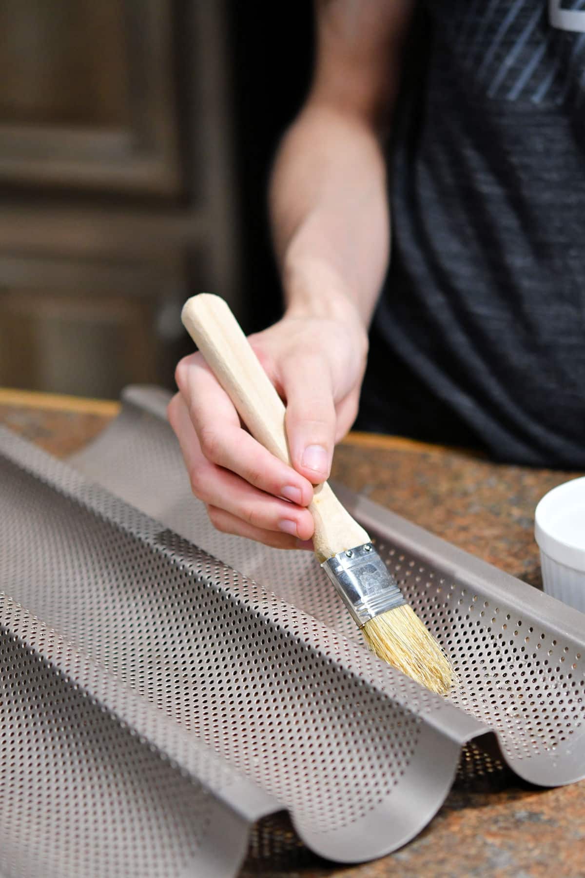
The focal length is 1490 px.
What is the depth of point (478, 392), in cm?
81.9
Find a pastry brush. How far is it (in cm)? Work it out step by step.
Pixel: (325, 508)
Opposite edges: (192, 297), (434, 690)
Apparent span = sqrt((434 - 192)^2 + (690 - 297)^2) = 462 px
Physical span ≈ 18.5 cm
Distance from the camera = focal length * physical span / apparent span = 1490 * 18.5 / 462 = 59.7 cm
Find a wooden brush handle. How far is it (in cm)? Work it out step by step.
Pixel: (263, 411)
Opposite edges: (192, 298), (347, 548)
Apparent span = sqrt((347 - 192)^2 + (548 - 298)^2) = 294 px
Physical span ≈ 12.5 cm
Distance from the camera = focal length * physical span / apparent span = 1490 * 12.5 / 294 = 63.4 cm
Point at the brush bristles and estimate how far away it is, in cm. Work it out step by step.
Pixel: (410, 648)
Opposite edges: (375, 616), (450, 686)
Apparent span = sqrt((450 - 375)^2 + (686 - 616)^2) = 103 px
Physical span ≈ 3.9 cm
Distance from the camera = focal length * physical span / apparent span = 1490 * 3.9 / 103 = 56.4 cm
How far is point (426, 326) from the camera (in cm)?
83.5
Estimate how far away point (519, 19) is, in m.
0.730
